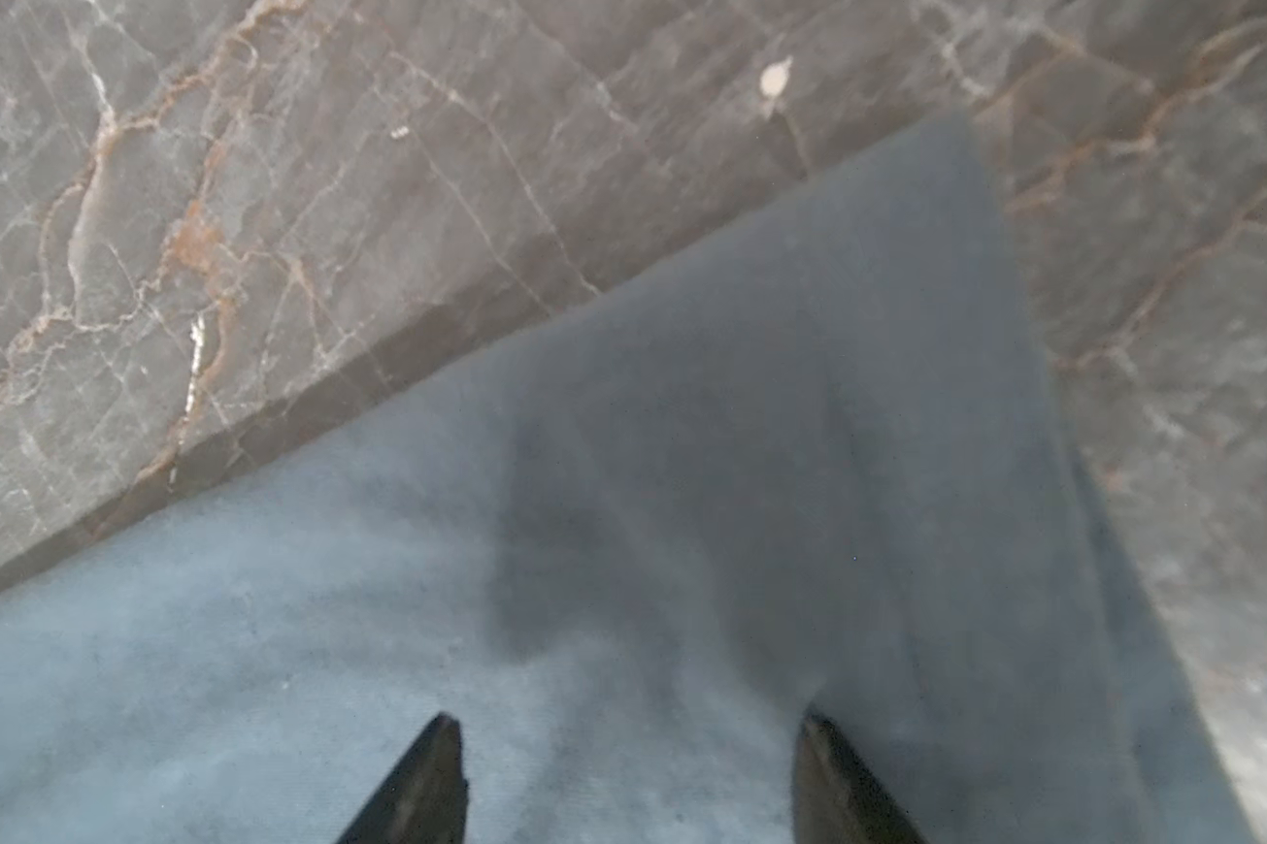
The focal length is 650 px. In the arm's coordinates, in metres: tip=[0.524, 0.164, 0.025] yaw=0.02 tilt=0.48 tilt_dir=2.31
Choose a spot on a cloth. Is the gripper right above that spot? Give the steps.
Cloth: at (53, 744)
Where the gripper would land: (643, 711)
Error right in the image ~ -0.134 m
Error up in the image ~ -0.031 m
Image right, in the arm's axes = (cos(yaw), sin(yaw)) = (cos(0.02), sin(0.02)) = (1.000, 0.020)
Image up, in the arm's axes = (-sin(yaw), cos(yaw)) = (-0.020, 1.000)
Move = error right * image right + error up * image up = -0.134 * (1.000, 0.020) + (-0.031) * (-0.020, 1.000) = (-0.133, -0.034) m
Target = tip + move = (0.524, 0.164) + (-0.133, -0.034) = (0.391, 0.130) m
Distance to move = sqrt((-0.133)**2 + (-0.034)**2) = 0.137 m
Lined up (within 0.02 m)? 0.137 >= 0.02, so no
